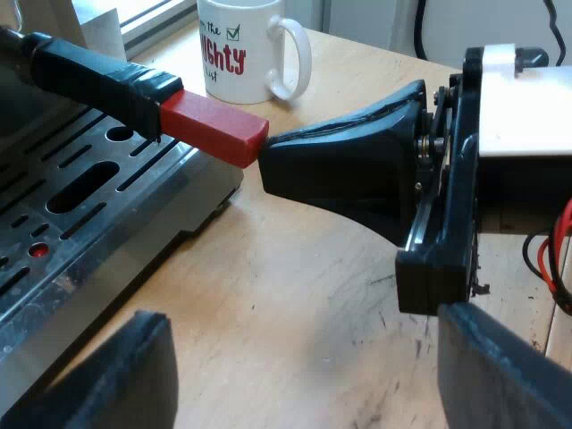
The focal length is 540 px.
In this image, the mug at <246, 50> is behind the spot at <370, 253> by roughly 0.095 m.
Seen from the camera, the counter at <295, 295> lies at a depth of 0.366 m.
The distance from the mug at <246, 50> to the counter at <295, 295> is 0.246 m.
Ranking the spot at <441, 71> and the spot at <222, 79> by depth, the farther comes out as the spot at <441, 71>.
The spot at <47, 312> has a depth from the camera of 0.285 m.
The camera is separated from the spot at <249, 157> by 0.230 m.
